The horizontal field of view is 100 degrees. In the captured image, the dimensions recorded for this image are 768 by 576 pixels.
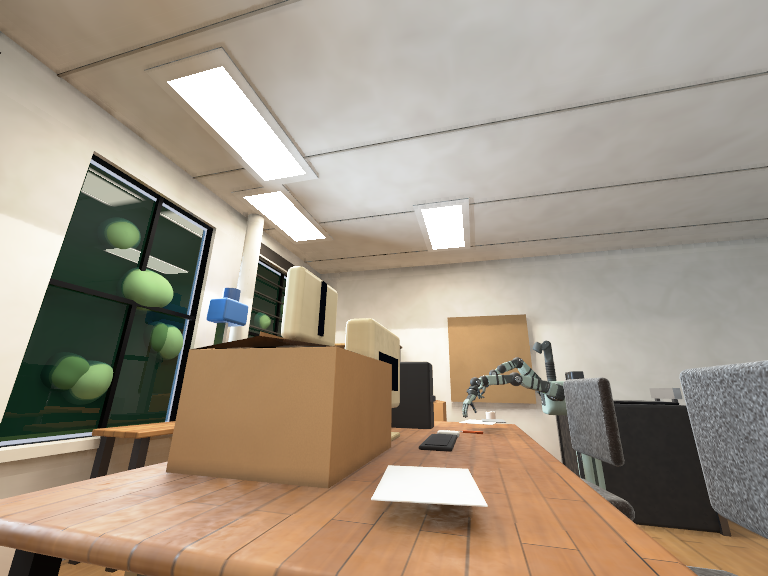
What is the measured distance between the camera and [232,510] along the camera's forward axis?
2.298 ft

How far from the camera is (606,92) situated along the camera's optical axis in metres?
2.217

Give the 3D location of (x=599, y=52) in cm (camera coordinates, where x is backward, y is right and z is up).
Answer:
(-195.8, 130.0, 142.1)

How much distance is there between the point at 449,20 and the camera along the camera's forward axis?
5.910ft

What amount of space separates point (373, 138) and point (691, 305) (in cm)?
458.6

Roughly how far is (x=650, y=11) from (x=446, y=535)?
261.1 centimetres

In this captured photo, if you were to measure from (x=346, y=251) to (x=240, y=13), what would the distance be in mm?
3207

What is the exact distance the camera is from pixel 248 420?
0.983 m

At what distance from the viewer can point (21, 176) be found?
1.941 m

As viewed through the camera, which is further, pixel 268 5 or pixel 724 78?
pixel 724 78

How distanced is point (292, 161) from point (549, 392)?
9.045 ft

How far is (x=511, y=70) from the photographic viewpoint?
2.076 metres

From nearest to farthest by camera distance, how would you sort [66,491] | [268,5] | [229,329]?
[66,491] < [268,5] < [229,329]

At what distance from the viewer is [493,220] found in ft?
12.777

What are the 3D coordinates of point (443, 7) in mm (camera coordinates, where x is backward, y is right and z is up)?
(-1741, 319, 1504)

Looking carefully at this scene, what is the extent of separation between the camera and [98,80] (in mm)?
2188

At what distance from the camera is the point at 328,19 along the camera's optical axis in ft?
5.924

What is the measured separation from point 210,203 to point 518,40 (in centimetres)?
303.9

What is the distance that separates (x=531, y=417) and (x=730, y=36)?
398.8cm

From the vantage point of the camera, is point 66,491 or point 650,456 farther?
point 650,456

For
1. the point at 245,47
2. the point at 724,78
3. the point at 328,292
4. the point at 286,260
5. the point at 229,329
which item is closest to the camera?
the point at 328,292

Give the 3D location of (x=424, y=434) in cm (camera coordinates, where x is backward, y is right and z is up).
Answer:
(-197.1, 24.6, -89.0)
